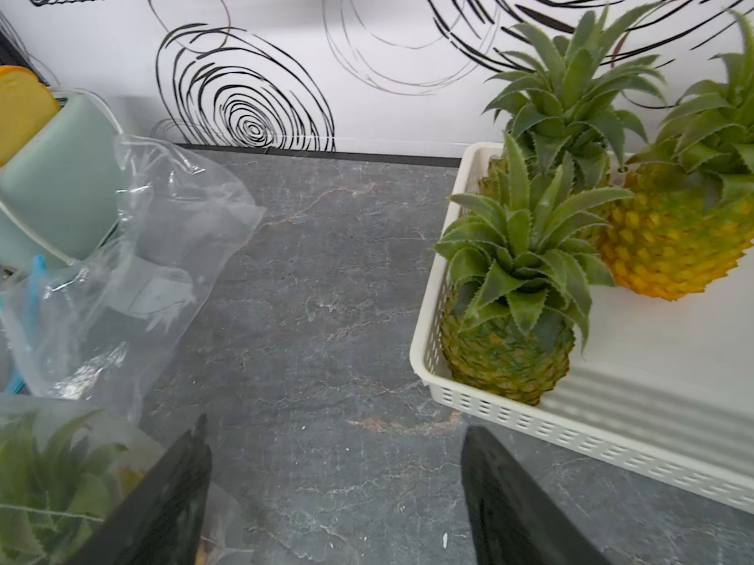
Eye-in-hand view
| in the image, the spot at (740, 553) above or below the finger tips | below |
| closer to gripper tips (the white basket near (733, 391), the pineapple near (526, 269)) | the pineapple |
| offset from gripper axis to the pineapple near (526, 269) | right by 10.5 cm, then down by 2.9 cm |
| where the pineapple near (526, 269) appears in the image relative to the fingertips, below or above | above |
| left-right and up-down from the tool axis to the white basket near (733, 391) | right by 31.5 cm, then down by 16.0 cm |
